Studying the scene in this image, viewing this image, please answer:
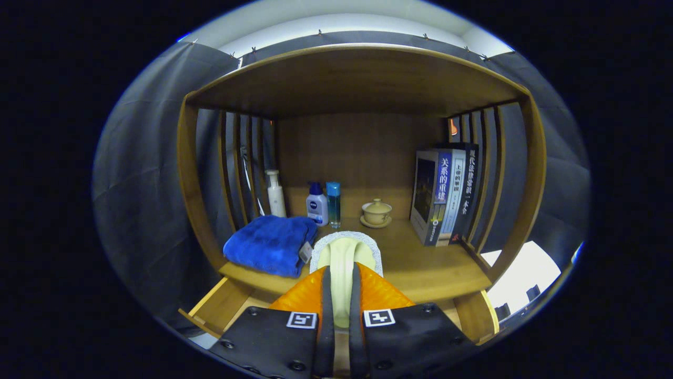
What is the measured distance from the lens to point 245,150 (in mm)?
358

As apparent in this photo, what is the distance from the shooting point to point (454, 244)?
36.4cm

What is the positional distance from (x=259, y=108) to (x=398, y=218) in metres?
0.548

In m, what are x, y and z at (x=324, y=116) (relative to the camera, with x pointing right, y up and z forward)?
(-0.049, 0.275, 0.462)

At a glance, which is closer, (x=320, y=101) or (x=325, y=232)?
(x=320, y=101)

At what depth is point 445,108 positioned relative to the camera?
309 millimetres

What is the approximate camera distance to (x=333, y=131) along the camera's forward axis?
476mm

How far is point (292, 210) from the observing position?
0.570m

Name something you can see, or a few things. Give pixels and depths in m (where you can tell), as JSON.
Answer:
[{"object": "saucer", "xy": [368, 225], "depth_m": 0.487}, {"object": "open drawer", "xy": [215, 310]}, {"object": "worktop", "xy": [420, 273], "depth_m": 0.279}, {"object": "folded blue towel", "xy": [271, 245], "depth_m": 0.294}]

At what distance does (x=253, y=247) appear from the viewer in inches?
10.81

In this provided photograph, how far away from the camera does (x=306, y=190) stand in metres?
0.543

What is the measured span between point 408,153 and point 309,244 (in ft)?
1.308

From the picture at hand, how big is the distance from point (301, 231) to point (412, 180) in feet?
1.227

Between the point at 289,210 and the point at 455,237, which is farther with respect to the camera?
the point at 289,210

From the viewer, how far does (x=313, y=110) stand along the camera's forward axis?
1.349 feet

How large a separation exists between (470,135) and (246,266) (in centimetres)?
60.9

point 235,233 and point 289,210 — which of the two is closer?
point 235,233

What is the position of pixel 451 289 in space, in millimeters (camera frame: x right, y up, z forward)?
(199, -193, 218)
